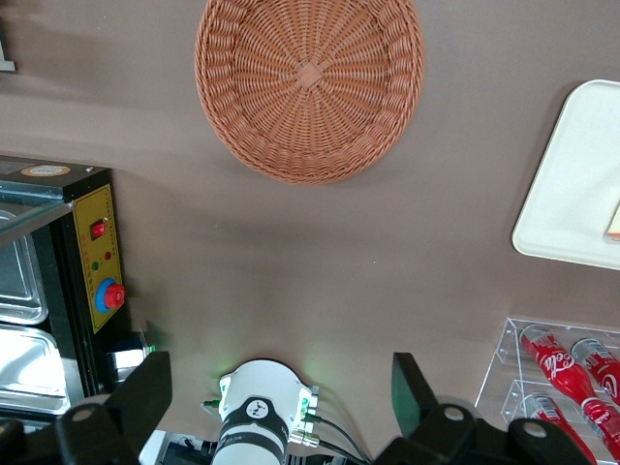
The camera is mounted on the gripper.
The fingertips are 44.7 cm off the table.
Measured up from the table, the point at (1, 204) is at 13.3 cm.
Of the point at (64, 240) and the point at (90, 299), the point at (90, 299) is lower.
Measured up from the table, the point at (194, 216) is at 0.0 cm.
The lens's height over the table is 57.5 cm.
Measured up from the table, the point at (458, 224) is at 0.0 cm.
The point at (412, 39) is 5.1 cm above the table.
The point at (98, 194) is 5.0 cm above the table.
